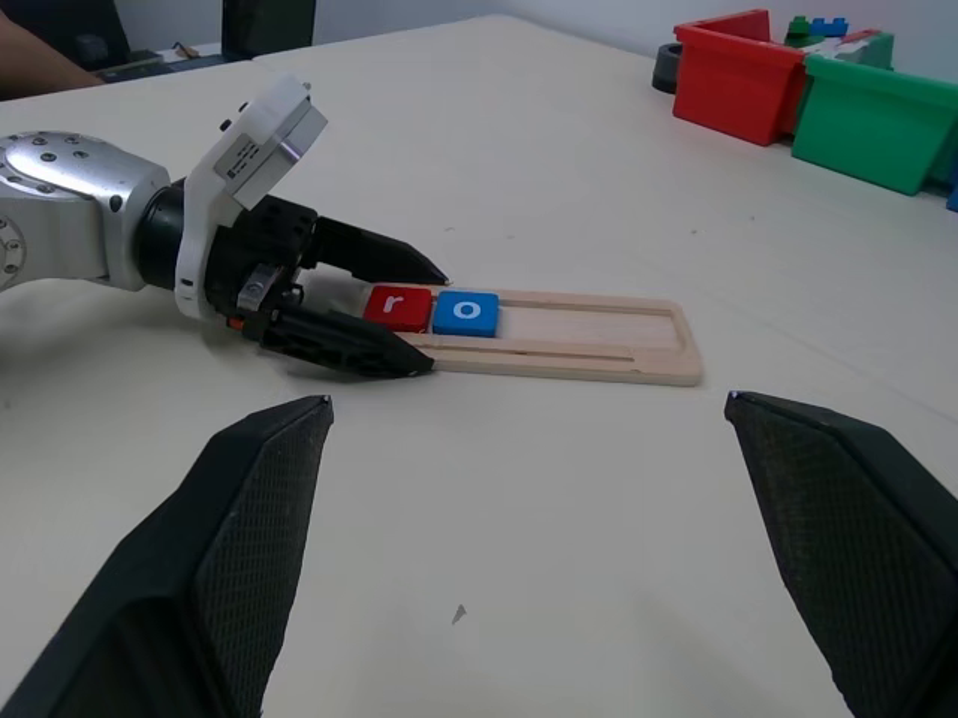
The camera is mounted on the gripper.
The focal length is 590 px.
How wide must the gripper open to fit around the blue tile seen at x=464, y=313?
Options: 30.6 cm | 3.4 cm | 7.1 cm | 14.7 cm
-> 3.4 cm
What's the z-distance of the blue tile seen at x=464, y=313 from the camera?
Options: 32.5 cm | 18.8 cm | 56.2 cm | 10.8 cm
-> 32.5 cm
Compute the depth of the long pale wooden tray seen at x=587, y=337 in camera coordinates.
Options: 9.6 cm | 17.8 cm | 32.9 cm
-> 32.9 cm
